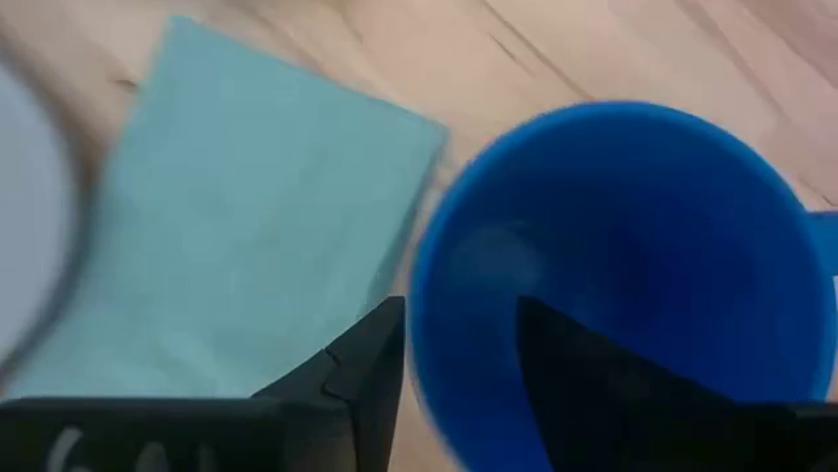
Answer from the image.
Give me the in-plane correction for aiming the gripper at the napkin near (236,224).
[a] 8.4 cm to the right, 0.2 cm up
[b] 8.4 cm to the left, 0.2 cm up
b
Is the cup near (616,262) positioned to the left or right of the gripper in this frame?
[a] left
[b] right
b
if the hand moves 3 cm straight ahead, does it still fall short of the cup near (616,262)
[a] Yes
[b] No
a
